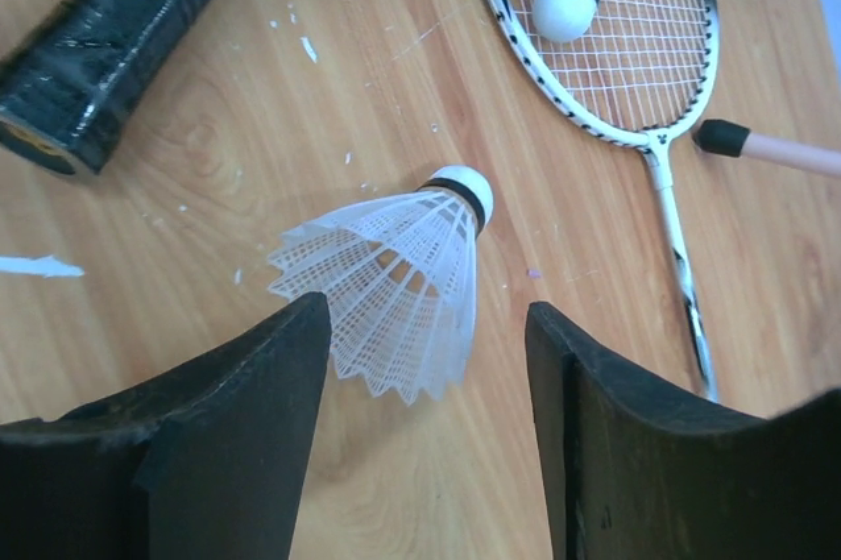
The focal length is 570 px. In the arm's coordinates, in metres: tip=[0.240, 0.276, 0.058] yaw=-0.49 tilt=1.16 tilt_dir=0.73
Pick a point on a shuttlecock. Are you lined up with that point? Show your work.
Shuttlecock: pixel (385, 293)
Spot straight below the gripper: (346, 313)
Offset right in the image ≈ 0.012 m
Offset up in the image ≈ 0.007 m
Image right, in the arm's axes = (cos(yaw), sin(yaw)) = (cos(-0.49), sin(-0.49)) = (0.882, -0.471)
Image up, in the arm's axes = (-sin(yaw), cos(yaw)) = (0.471, 0.882)
Move = offset right · image right + offset up · image up = 0.012 · (0.882, -0.471) + 0.007 · (0.471, 0.882) = (0.014, 0.001) m
Target = tip + move = (0.240, 0.276) + (0.014, 0.001) = (0.254, 0.277) m
Distance to move = √(0.014² + 0.001²) = 0.014 m
Lined up (within 0.02 m)? 0.014 < 0.02, so yes
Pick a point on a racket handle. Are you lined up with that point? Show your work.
Racket handle: pixel (52, 102)
Spot straight below the gripper: (346, 313)
Offset right in the image ≈ -0.085 m
Offset up in the image ≈ 0.044 m
Image right, in the arm's axes = (cos(yaw), sin(yaw)) = (cos(-0.49), sin(-0.49)) = (0.882, -0.471)
Image up, in the arm's axes = (-sin(yaw), cos(yaw)) = (0.471, 0.882)
Move = offset right · image right + offset up · image up = -0.085 · (0.882, -0.471) + 0.044 · (0.471, 0.882) = (-0.054, 0.079) m
Target = tip + move = (0.240, 0.276) + (-0.054, 0.079) = (0.186, 0.355) m
Distance to move = √((-0.054)² + 0.079²) = 0.096 m
Lined up (within 0.02 m)? 0.096 ≥ 0.02, so no
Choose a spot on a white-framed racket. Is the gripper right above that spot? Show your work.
White-framed racket: pixel (626, 79)
Spot straight below the gripper: (346, 313)
Offset right in the image ≈ 0.151 m
Offset up in the image ≈ 0.120 m
Image right, in the arm's axes = (cos(yaw), sin(yaw)) = (cos(-0.49), sin(-0.49)) = (0.882, -0.471)
Image up, in the arm's axes = (-sin(yaw), cos(yaw)) = (0.471, 0.882)
Move = offset right · image right + offset up · image up = 0.151 · (0.882, -0.471) + 0.120 · (0.471, 0.882) = (0.190, 0.035) m
Target = tip + move = (0.240, 0.276) + (0.190, 0.035) = (0.430, 0.311) m
Distance to move = √(0.190² + 0.035²) = 0.193 m
Lined up (within 0.02 m)? 0.193 ≥ 0.02, so no
